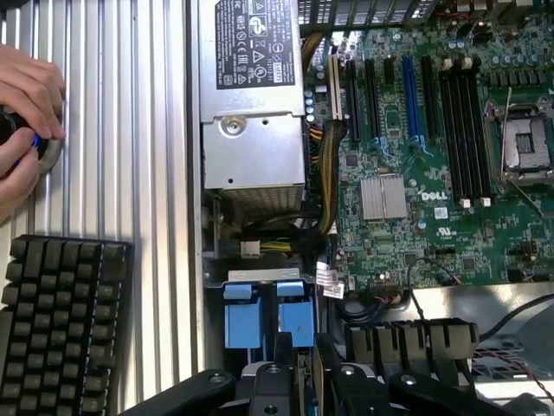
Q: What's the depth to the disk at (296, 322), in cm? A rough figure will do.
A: Looks like 21 cm.
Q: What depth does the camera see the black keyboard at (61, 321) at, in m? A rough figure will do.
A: Close to 0.33 m.
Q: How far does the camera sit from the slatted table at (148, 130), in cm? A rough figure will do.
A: 39 cm, roughly.
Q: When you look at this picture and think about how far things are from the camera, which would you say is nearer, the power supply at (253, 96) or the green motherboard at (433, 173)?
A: The power supply is nearer.
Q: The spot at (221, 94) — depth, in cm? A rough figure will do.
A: Approximately 21 cm.
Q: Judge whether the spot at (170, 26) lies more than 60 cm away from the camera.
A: nope
